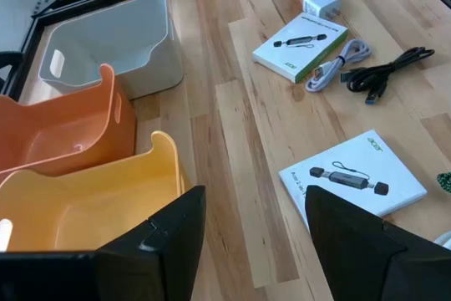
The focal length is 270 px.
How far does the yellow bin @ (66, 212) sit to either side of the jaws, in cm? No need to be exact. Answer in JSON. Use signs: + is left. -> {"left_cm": 22}
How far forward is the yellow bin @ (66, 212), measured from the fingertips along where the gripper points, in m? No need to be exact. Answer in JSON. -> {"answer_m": 0.19}
